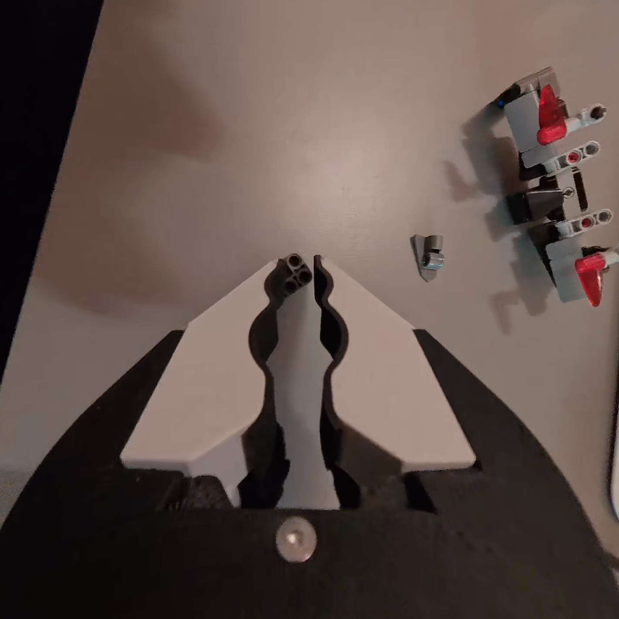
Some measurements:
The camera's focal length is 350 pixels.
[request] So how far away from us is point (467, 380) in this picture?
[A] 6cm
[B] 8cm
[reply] [B]
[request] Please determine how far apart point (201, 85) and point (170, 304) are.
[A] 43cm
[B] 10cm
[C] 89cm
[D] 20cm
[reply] [B]
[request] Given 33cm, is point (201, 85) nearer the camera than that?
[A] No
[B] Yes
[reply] [B]
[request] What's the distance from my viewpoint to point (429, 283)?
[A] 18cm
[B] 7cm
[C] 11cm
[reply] [A]
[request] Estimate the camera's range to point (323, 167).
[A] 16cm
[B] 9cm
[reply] [A]
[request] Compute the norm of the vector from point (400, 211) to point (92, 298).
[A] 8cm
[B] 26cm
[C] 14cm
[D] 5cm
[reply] [C]
